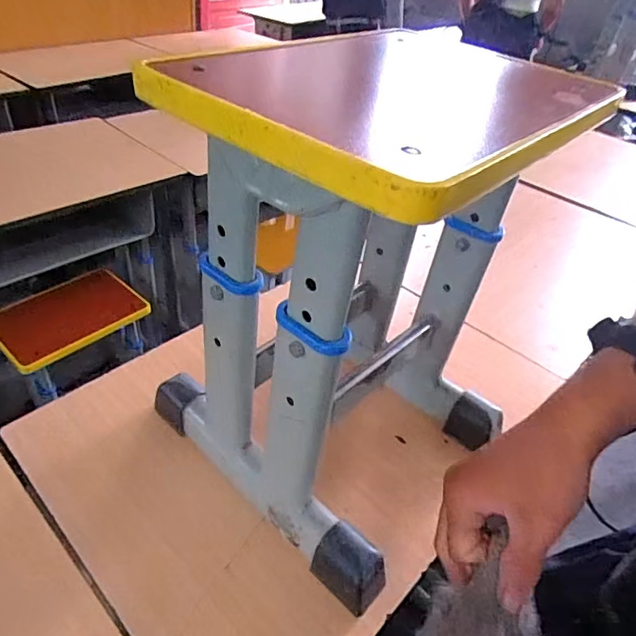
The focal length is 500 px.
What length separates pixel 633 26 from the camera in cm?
195.3

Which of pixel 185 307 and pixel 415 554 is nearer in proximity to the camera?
pixel 415 554

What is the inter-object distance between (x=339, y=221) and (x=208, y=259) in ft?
0.505

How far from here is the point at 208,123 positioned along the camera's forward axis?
294 millimetres

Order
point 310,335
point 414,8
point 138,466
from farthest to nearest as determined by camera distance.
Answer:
point 414,8 → point 138,466 → point 310,335

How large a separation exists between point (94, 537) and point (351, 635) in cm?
27.3

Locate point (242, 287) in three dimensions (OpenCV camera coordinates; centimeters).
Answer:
(-6.2, -2.5, 40.2)

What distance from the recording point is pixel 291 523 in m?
0.501

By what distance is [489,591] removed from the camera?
1.029 ft

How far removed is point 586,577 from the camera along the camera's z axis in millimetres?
358

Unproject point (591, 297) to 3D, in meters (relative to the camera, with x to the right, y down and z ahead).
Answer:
(0.772, -0.059, 1.457)

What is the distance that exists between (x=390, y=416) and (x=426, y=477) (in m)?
0.089

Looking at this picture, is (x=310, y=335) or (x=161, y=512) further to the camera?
(x=161, y=512)

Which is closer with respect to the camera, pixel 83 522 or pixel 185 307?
pixel 83 522

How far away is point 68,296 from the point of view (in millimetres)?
1215

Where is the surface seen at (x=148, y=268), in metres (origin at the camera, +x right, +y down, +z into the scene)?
(-0.496, -0.142, 1.418)

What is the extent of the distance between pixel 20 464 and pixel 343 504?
368 millimetres

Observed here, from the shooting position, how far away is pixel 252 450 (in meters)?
0.539

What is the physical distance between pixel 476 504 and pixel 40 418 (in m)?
0.517

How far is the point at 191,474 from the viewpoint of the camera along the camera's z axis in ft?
1.868

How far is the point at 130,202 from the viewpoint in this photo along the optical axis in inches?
44.34

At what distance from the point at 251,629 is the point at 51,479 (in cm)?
27.0

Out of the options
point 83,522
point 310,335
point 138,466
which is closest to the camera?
point 310,335
